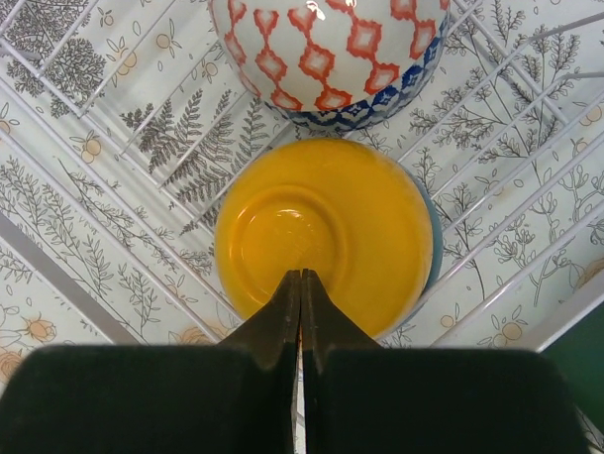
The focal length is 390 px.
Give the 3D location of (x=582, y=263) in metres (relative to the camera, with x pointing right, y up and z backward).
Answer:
(0.176, -0.023, -0.240)

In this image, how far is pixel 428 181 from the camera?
23.8cm

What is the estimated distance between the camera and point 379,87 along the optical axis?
173 mm

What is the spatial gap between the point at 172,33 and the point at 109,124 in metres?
0.069

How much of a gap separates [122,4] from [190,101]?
0.070 m

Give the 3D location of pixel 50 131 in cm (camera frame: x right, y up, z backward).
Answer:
(-15.9, 6.0, -24.5)

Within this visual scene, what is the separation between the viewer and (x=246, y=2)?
0.155 metres

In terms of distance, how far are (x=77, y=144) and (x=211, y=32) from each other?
0.111 m

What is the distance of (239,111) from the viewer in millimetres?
239

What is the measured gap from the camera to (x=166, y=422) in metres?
0.030

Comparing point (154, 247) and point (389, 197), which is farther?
point (154, 247)

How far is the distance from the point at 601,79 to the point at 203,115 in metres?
0.237

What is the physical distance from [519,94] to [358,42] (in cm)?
13.0

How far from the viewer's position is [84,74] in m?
0.241

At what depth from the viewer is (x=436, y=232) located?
0.682ft

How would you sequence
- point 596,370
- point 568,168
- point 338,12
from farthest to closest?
point 568,168
point 596,370
point 338,12

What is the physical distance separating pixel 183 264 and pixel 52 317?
10.4cm

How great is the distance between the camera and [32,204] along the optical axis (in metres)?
0.257

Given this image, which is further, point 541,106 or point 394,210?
point 541,106

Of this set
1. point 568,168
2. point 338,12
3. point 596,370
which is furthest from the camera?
point 568,168

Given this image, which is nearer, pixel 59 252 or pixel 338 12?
pixel 338 12

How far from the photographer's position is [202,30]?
0.233m

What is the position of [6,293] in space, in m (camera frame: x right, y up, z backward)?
(-0.204, -0.046, -0.267)
